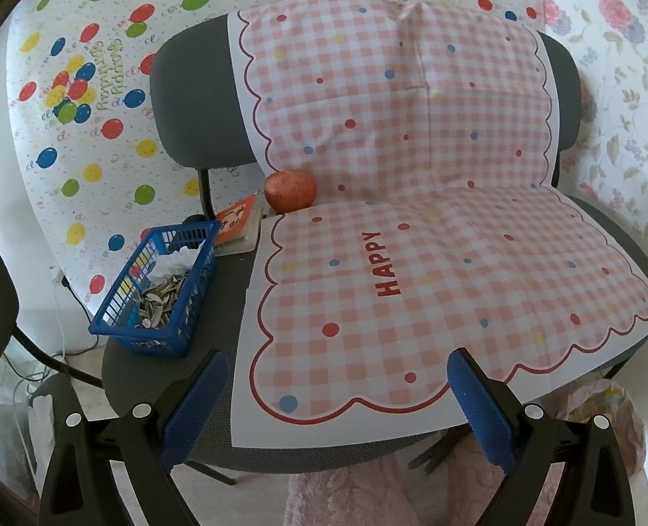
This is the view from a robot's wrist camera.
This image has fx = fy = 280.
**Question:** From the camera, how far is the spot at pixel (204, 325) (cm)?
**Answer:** 27.1 centimeters or so.

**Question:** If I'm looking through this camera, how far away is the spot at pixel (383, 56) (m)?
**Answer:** Close to 0.317 meters.

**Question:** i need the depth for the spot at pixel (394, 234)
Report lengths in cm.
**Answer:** About 33.4 centimeters.

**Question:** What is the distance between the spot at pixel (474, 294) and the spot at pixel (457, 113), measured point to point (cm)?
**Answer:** I get 31.3 centimeters.

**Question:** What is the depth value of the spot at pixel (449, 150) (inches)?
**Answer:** Maybe 16.6 inches.

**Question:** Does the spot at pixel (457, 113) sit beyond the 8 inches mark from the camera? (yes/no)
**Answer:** yes

